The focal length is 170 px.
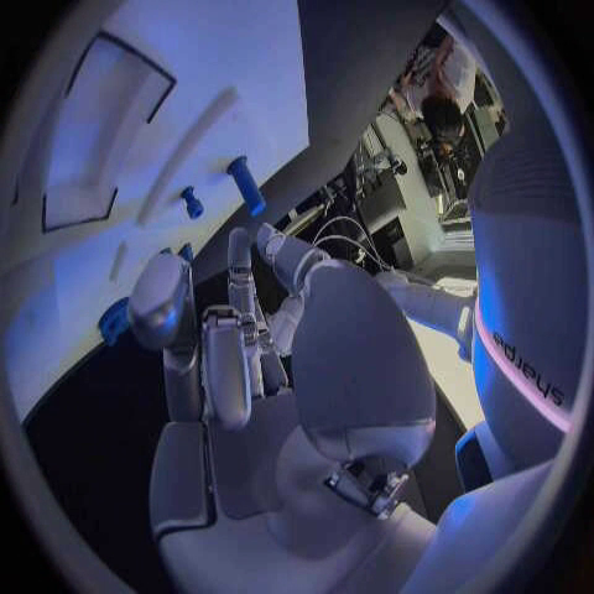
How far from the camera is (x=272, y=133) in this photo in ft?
0.437

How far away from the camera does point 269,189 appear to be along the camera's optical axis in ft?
0.934

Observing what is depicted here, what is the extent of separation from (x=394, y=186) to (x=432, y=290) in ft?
4.508

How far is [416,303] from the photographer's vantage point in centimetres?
38.7

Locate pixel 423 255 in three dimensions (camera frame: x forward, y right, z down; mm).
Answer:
(2783, 2689, -682)

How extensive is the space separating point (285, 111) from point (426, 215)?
3756 mm

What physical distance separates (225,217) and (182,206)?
12.1 centimetres

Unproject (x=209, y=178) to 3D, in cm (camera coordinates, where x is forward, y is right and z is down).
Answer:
(12.3, -7.4, -8.4)

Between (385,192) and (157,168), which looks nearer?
(157,168)

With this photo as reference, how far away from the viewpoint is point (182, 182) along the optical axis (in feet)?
0.329

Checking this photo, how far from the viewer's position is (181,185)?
0.331ft

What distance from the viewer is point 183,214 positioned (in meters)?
0.138

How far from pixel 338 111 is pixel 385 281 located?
39.0 centimetres

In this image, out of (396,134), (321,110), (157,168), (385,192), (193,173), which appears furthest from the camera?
(396,134)

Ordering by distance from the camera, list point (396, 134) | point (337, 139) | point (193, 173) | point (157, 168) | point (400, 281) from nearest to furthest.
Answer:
point (157, 168) → point (193, 173) → point (337, 139) → point (400, 281) → point (396, 134)

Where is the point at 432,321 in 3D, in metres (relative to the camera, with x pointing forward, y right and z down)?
(0.355, 0.374, 0.052)

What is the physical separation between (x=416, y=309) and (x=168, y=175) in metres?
0.533

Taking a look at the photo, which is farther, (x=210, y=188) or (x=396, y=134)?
(x=396, y=134)

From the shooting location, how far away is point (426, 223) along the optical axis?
2.576 metres

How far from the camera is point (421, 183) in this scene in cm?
236.6

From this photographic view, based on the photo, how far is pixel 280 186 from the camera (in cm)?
31.1

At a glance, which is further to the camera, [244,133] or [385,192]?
[385,192]

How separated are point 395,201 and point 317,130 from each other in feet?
5.156
